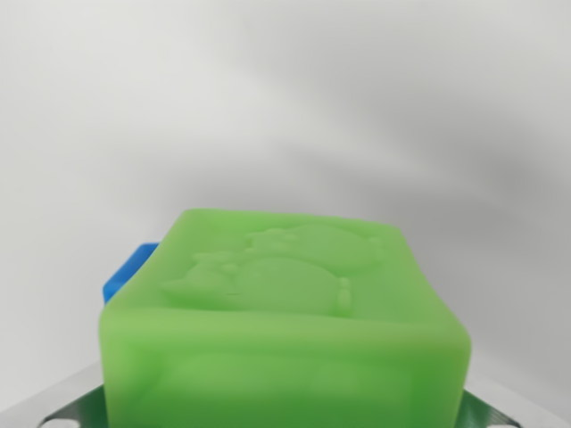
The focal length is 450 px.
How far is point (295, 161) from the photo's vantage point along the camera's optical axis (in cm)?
23.4

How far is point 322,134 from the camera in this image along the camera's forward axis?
23.0 cm

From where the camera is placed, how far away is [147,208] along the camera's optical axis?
0.788ft

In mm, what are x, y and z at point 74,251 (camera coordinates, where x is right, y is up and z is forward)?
(-118, -20, 247)

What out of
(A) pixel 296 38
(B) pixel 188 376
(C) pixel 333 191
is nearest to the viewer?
(B) pixel 188 376

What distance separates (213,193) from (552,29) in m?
0.184

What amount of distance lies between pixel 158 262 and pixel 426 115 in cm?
18.1

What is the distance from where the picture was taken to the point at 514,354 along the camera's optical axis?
10.50 inches

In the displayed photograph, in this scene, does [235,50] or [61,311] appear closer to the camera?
[235,50]

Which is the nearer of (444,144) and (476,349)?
(444,144)

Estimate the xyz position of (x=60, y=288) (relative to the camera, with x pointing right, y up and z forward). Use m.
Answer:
(-0.129, -0.041, 0.253)

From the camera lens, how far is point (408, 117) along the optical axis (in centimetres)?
22.8

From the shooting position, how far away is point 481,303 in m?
0.257

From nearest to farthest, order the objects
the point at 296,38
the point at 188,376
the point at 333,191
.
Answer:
the point at 188,376
the point at 296,38
the point at 333,191

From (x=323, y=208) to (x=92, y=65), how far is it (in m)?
0.134

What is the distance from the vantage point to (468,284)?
254 millimetres

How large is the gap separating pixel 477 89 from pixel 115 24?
17.7 centimetres

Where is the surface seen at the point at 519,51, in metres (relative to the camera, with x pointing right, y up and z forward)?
(0.109, 0.079, 0.219)

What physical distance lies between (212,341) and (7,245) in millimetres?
226

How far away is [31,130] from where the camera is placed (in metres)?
0.228

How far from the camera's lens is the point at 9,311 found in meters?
0.256

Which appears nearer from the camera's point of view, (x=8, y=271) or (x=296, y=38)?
(x=296, y=38)

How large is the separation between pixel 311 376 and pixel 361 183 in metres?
0.175
